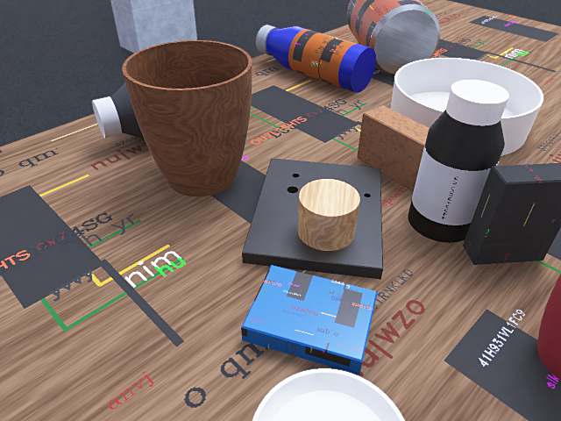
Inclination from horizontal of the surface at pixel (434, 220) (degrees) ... 89°
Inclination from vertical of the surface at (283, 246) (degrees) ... 90°
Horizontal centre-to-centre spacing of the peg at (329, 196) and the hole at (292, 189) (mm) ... 47 mm
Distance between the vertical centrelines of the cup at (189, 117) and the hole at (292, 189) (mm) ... 74 mm
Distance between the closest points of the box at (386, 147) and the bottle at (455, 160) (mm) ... 11 mm
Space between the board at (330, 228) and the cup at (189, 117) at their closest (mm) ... 21 mm
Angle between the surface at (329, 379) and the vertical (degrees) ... 23°
